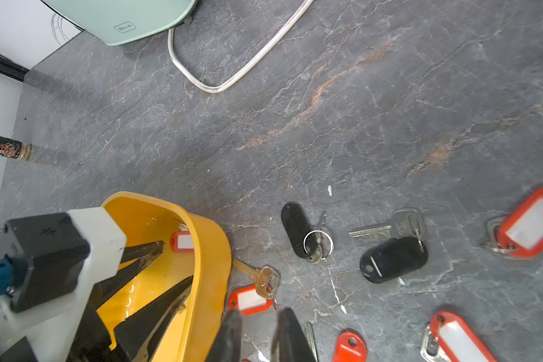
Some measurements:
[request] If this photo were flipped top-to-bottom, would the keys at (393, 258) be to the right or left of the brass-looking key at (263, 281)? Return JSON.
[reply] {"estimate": "right"}
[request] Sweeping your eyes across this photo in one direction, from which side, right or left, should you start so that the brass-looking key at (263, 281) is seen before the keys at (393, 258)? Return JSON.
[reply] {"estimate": "left"}
